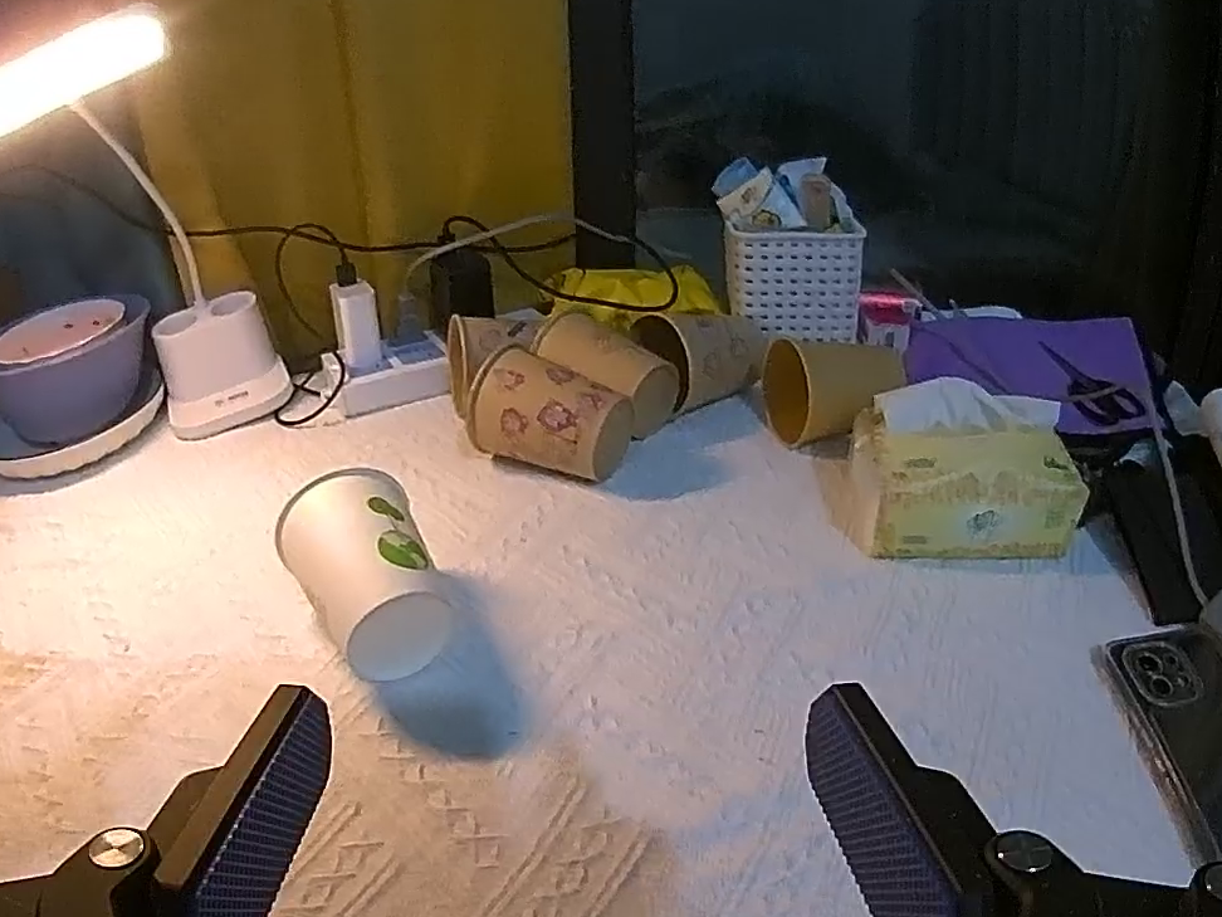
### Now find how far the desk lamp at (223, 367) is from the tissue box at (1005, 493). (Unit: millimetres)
547

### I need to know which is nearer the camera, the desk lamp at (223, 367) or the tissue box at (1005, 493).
tissue box

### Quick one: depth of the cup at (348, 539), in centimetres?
32.7

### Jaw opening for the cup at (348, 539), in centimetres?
5.5

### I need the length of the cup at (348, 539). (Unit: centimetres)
9.9

